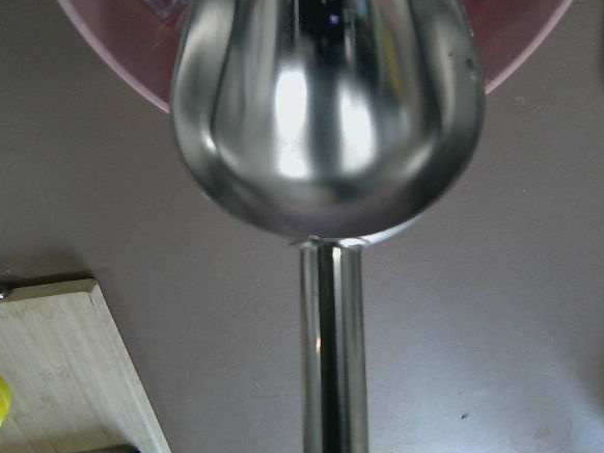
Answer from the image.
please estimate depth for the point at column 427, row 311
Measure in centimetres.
It's about 37.1 cm away.
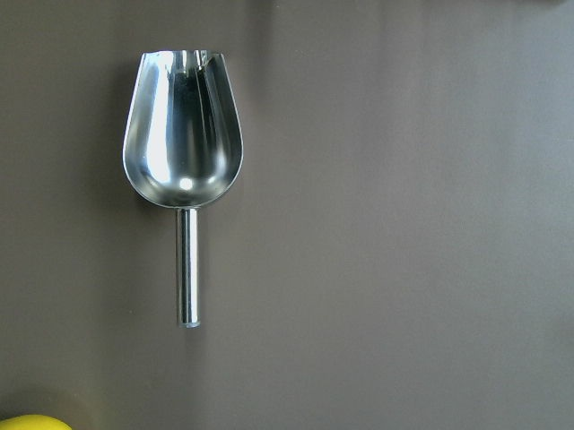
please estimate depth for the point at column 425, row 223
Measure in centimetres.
It's about 38.7 cm away.
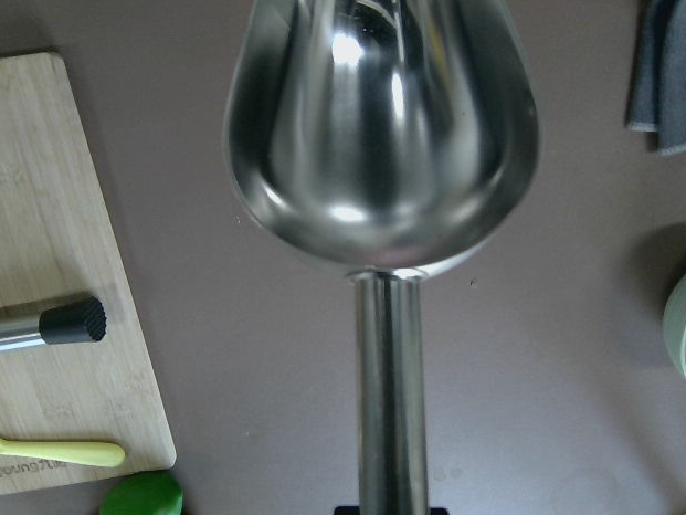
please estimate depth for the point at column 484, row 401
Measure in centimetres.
It's about 45.6 cm away.
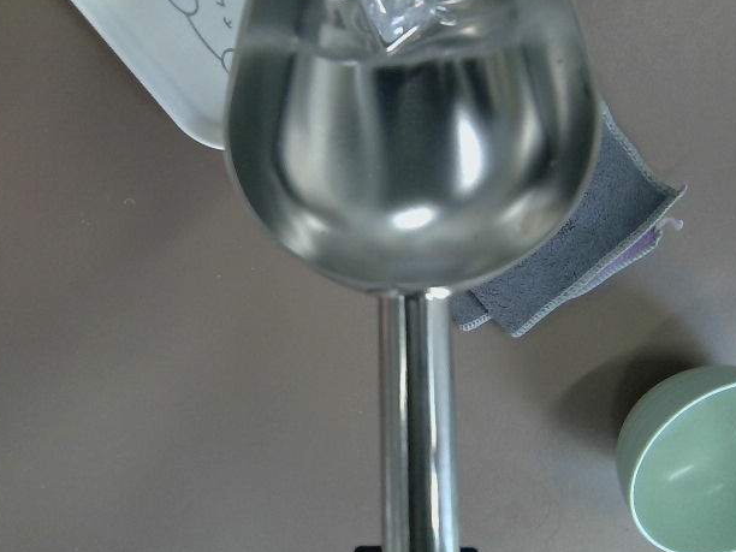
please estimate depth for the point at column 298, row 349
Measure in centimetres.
It's about 34.8 cm away.
